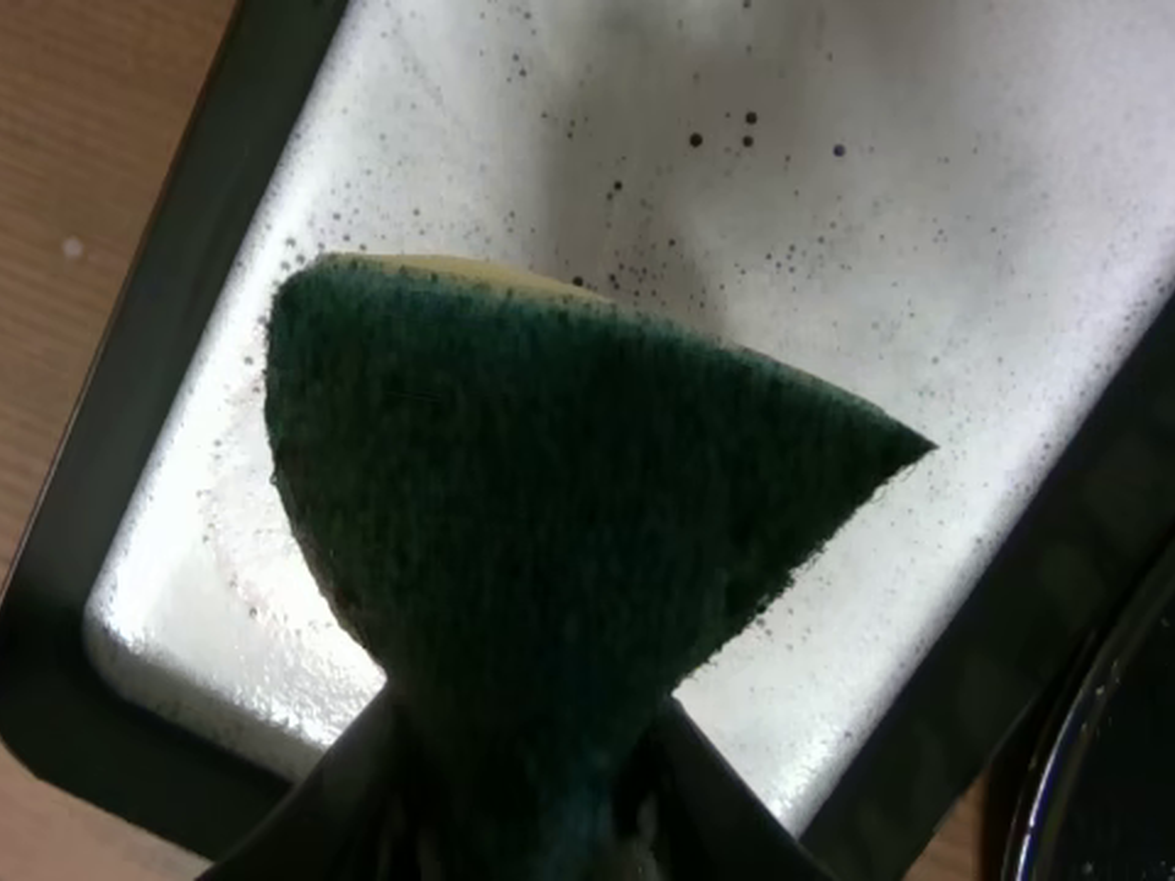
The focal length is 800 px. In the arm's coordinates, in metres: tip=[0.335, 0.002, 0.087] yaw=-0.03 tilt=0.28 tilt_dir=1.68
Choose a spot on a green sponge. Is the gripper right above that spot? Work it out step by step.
Green sponge: at (544, 539)
Going straight down, the gripper lands at: (519, 722)
Error right in the picture ≈ 0.003 m
Error up in the picture ≈ 0.029 m
Picture right, in the arm's axes = (cos(yaw), sin(yaw)) = (cos(-0.03), sin(-0.03)) = (1.000, -0.030)
Picture up, in the arm's axes = (-sin(yaw), cos(yaw)) = (0.030, 1.000)
Move = error right × picture right + error up × picture up = 0.003 × (1.000, -0.030) + 0.029 × (0.030, 1.000) = (0.004, 0.029) m
New position = tip + move = (0.335, 0.002) + (0.004, 0.029) = (0.339, 0.031) m
Distance to move = √(0.004² + 0.029²) = 0.029 m
Lined up (within 0.02 m)? 0.029 ≥ 0.02, so no
